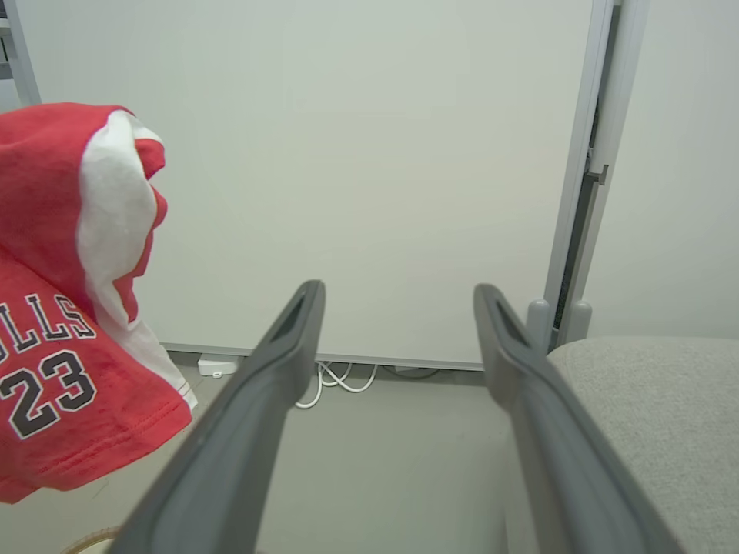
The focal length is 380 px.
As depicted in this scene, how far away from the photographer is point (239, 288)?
2.706 feet

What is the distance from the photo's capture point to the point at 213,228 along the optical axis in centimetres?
77.4

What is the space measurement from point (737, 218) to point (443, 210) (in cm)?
51.5

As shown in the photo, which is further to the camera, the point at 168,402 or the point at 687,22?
the point at 687,22

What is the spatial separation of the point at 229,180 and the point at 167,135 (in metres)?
0.133

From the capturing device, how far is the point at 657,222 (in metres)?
0.613

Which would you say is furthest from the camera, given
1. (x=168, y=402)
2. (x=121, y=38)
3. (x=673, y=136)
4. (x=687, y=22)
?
(x=121, y=38)

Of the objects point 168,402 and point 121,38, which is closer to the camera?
point 168,402

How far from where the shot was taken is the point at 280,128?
2.190 ft

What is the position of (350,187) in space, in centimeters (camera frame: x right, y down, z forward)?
(-3.4, -16.4, 69.0)

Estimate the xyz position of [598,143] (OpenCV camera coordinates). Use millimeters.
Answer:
(380, -223, 587)

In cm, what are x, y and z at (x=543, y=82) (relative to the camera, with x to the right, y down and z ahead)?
(27.4, -30.7, 56.2)

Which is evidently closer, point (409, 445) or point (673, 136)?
point (673, 136)

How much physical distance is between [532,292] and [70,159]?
28.07 inches

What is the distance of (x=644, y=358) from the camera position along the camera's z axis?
36.9 cm

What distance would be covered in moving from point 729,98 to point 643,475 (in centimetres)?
61.0

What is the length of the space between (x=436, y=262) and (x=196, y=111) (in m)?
0.510

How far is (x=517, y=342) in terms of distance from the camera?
0.270 ft

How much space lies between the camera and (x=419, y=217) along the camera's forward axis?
69.0 cm

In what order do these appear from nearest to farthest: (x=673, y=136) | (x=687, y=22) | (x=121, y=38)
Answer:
(x=687, y=22)
(x=673, y=136)
(x=121, y=38)

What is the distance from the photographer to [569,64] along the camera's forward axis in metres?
0.544

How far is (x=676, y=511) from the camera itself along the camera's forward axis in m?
0.226

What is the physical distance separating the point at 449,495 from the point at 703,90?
0.767 metres
